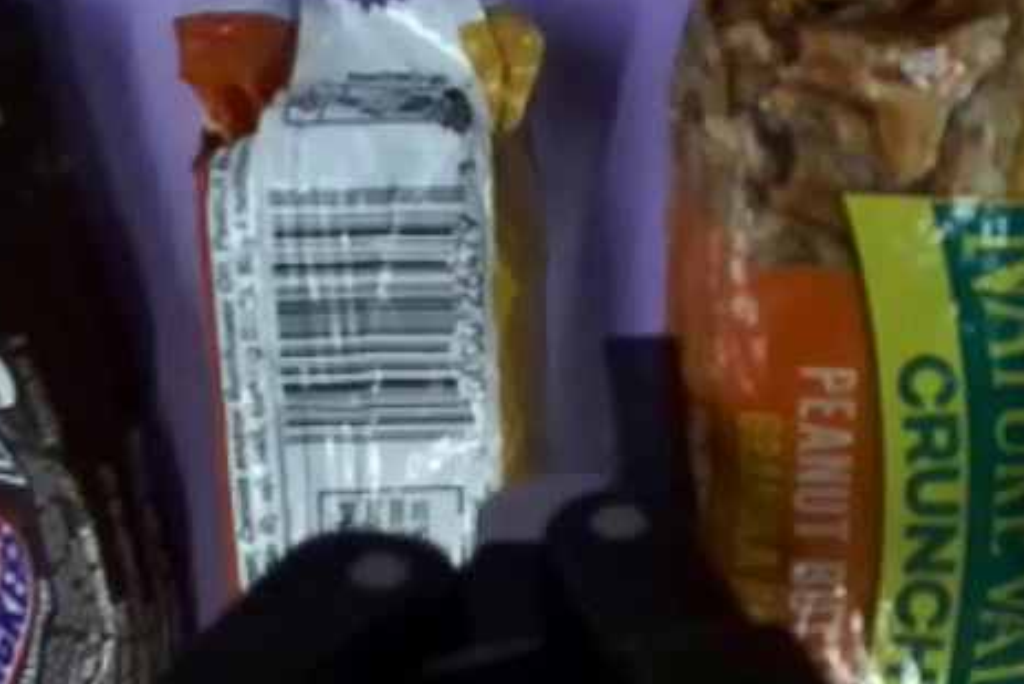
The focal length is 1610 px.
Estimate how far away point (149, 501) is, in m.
0.215
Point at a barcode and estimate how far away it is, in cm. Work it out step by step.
Position in the image: (374, 249)
Edge pixels: (372, 188), (384, 431)
Apparent size = sqrt((384 - 372)**2 + (431 - 188)**2) = 243 px
Actual size ~ 3.0 cm
Depth = focal length * actual size / apparent size = 1610 * 3.0 / 243 = 19.9 cm
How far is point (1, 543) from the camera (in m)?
0.219
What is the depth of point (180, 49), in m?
0.197
